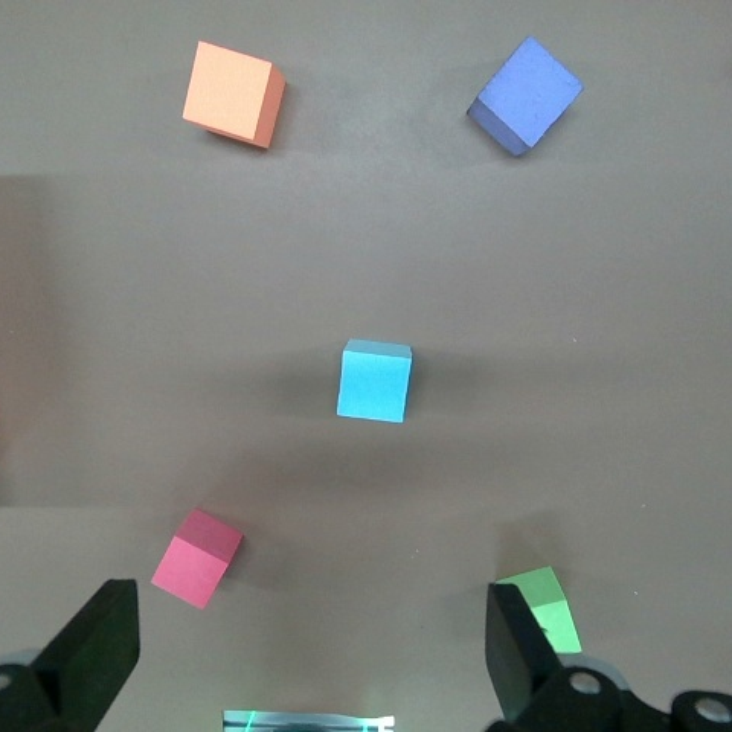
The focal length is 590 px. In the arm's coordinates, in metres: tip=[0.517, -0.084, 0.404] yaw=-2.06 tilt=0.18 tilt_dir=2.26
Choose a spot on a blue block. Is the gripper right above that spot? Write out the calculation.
Blue block: pixel (532, 90)
Where the gripper would land: (372, 327)
Offset right in the picture: about 0.127 m
Offset up in the picture: about 0.194 m
Picture right, in the arm's axes = (cos(yaw), sin(yaw)) = (cos(-2.06), sin(-2.06)) = (-0.470, -0.883)
Picture up, in the arm's axes = (-sin(yaw), cos(yaw)) = (0.883, -0.470)
Move = offset right * picture right + offset up * picture up = 0.127 * (-0.470, -0.883) + 0.194 * (0.883, -0.470) = (0.112, -0.203) m
Goal = tip + move = (0.517, -0.084) + (0.112, -0.203) = (0.629, -0.287) m
Distance to move = sqrt(0.112^2 + (-0.203)^2) = 0.232 m
Lined up (within 0.02 m)? 0.232 >= 0.02, so no
